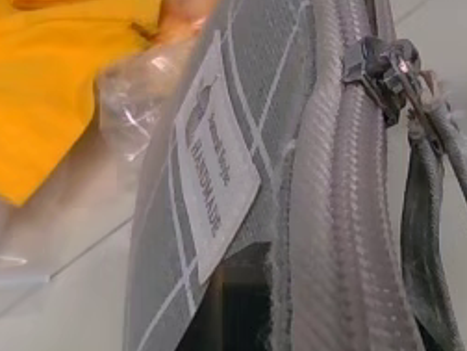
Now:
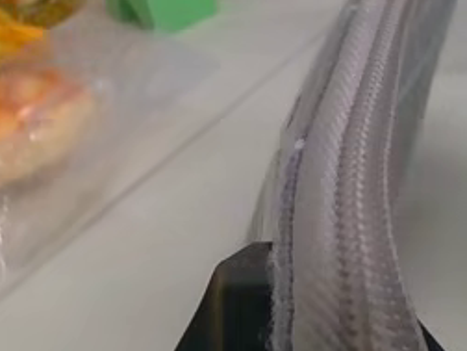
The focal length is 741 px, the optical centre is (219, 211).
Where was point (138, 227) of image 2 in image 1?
hidden
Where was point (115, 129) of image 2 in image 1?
hidden
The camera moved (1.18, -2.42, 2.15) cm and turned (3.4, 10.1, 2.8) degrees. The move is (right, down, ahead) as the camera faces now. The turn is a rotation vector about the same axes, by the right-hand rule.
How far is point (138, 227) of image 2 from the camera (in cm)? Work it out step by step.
Match in image 1: hidden, so can't triangulate
Estimated depth ≈ 30.3 cm
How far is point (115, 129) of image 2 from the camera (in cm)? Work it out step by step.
Match in image 1: hidden, so can't triangulate
Estimated depth ≈ 38.3 cm
